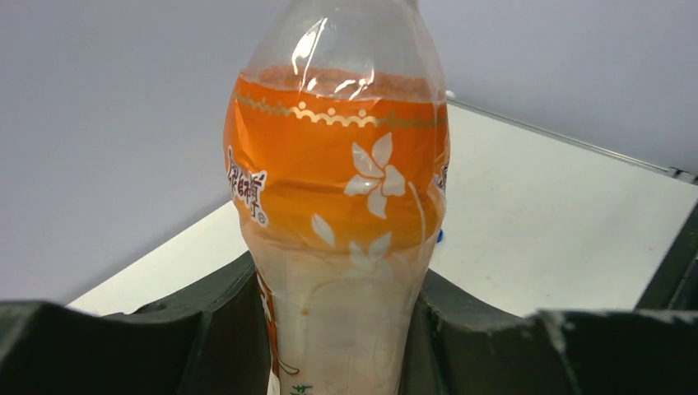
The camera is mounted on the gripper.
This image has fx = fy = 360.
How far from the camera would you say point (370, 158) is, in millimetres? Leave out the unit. 64
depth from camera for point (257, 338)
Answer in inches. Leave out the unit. 4.1
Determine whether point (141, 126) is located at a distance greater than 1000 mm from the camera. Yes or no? no
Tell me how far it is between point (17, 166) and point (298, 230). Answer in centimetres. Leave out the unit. 65.7
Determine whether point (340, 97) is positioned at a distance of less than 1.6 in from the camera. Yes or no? no
